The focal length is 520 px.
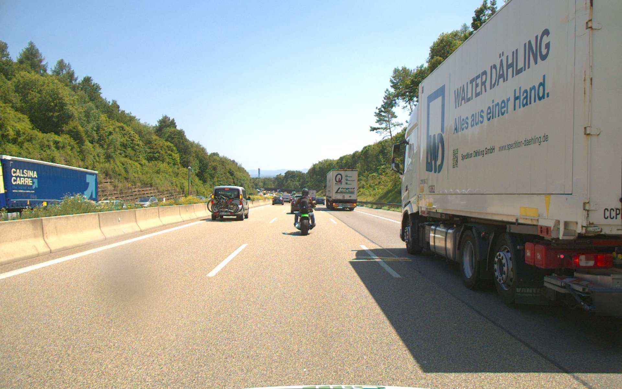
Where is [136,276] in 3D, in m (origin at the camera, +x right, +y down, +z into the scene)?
(-3.24, 1.46, 9.44)

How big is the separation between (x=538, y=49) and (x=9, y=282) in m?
8.74

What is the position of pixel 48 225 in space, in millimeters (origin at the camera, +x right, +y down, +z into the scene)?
(-6563, 793, 12815)

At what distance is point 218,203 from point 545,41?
2283 centimetres

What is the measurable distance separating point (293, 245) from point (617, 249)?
1072 cm

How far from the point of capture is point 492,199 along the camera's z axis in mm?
7606

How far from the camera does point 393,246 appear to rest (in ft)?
50.4

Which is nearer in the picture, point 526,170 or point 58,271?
point 526,170

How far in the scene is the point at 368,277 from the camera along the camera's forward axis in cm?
961

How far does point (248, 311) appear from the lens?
22.1ft

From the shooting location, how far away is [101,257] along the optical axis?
1201 cm

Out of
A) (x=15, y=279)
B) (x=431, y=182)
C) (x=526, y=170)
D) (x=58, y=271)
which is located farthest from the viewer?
(x=431, y=182)

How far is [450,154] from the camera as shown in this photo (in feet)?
31.9

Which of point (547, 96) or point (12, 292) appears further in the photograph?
point (12, 292)

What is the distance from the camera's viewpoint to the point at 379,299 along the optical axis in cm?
758

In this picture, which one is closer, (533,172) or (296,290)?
(533,172)

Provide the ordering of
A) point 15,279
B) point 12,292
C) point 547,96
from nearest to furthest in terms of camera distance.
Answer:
point 547,96 → point 12,292 → point 15,279

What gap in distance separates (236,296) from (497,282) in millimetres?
3785

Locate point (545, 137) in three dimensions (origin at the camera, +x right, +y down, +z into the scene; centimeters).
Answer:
(264, -59, 602)

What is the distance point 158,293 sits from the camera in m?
7.82

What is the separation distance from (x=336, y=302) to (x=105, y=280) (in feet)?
13.8

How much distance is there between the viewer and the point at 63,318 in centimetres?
629

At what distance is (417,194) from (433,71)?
3.01 m
